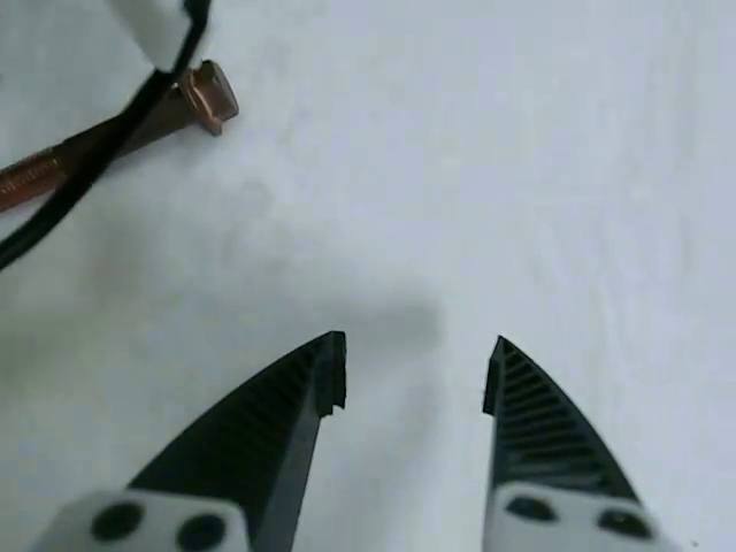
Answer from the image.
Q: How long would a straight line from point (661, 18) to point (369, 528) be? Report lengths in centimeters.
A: 16.8cm
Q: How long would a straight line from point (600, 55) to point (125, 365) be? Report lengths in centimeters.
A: 16.1cm
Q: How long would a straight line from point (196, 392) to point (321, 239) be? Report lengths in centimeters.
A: 5.5cm
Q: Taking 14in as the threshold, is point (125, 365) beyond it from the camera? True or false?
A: false
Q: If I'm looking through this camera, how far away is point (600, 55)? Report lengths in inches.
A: 5.9in
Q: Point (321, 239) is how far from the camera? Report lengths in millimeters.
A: 148mm
